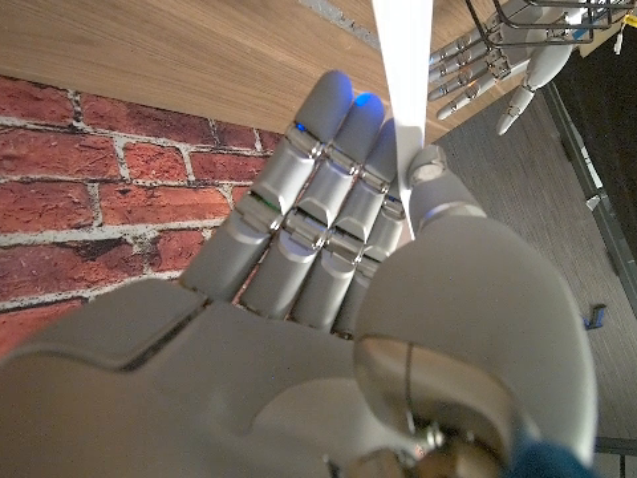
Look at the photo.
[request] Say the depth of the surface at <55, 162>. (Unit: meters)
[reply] Roughly 0.412 m.
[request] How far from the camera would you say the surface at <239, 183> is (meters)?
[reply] Roughly 0.568 m.
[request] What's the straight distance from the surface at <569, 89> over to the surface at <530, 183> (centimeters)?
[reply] Roughly 45.6 cm.
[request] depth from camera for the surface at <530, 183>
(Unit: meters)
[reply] Roughly 1.613 m.
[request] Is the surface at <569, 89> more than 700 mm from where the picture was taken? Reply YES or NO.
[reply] YES.
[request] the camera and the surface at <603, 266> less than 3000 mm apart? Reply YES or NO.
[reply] YES.
